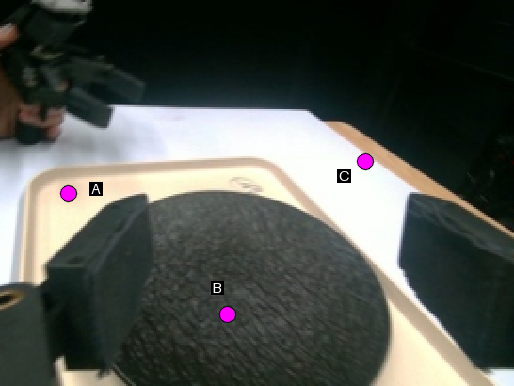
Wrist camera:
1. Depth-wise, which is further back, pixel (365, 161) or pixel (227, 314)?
Pixel (365, 161).
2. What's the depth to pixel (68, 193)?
327 mm.
